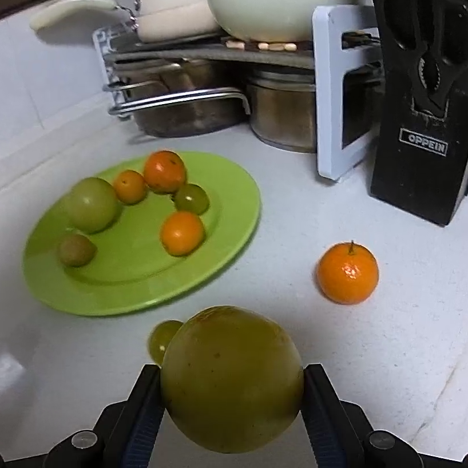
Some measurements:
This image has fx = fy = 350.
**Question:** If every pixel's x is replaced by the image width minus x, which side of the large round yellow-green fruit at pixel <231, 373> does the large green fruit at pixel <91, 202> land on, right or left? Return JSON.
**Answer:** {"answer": "right"}

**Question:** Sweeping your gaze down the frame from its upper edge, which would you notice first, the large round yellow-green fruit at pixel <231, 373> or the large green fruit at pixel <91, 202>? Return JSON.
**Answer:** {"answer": "the large green fruit"}

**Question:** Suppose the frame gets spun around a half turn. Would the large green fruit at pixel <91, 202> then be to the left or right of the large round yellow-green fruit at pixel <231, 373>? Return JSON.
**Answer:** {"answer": "right"}

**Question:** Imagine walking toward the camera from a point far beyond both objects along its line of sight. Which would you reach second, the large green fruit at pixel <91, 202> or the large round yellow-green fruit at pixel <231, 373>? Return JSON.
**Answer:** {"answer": "the large round yellow-green fruit"}

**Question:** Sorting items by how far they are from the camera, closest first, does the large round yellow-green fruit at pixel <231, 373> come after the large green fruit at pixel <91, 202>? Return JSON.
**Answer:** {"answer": "no"}

